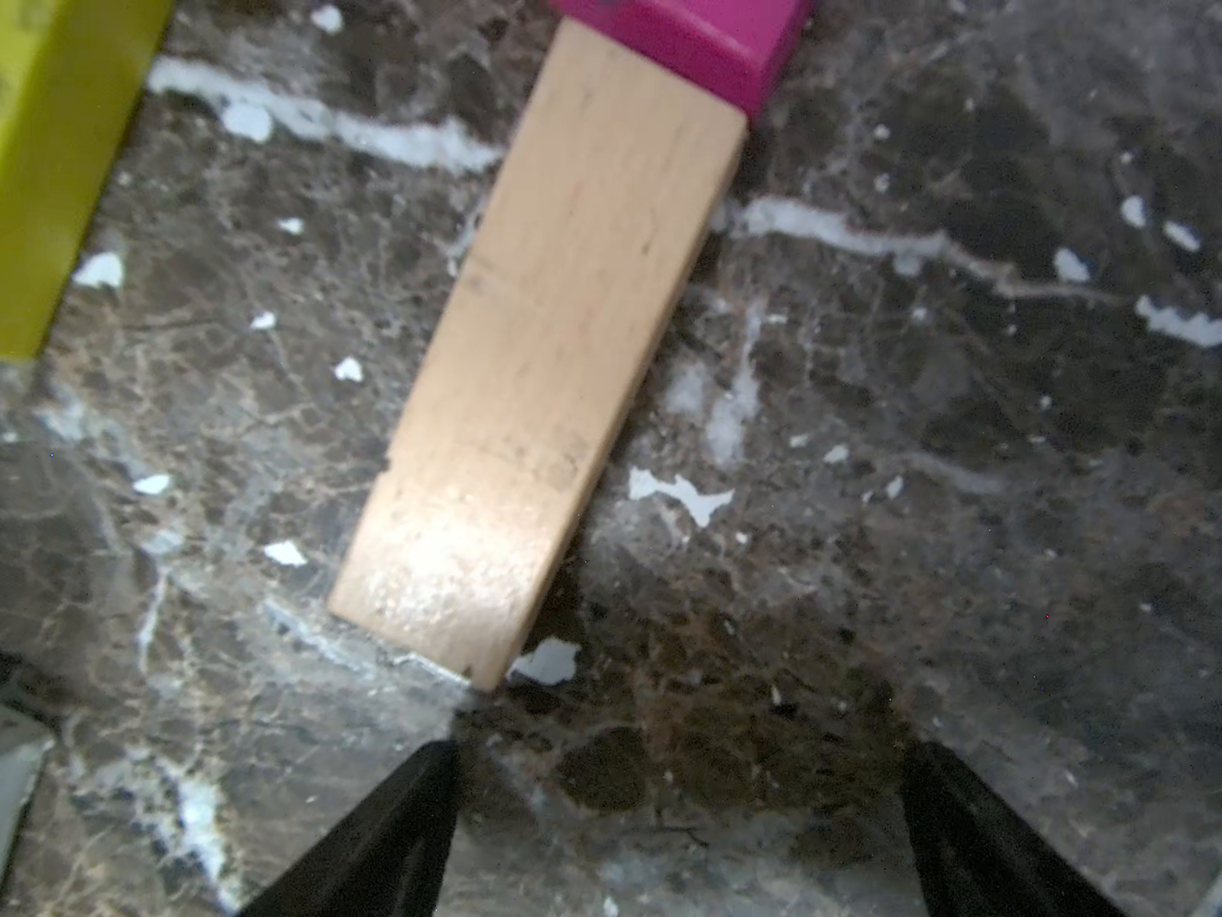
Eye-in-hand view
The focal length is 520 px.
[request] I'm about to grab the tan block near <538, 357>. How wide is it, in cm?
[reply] That'd be about 3.0 centimetres.
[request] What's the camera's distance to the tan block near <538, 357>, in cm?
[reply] Around 7.7 centimetres.
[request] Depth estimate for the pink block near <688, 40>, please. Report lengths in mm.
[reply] Somewhere near 74 millimetres.
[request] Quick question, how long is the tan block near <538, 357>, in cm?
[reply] Looks like 8.9 centimetres.
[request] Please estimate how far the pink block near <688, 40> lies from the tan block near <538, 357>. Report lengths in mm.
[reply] ~48 millimetres
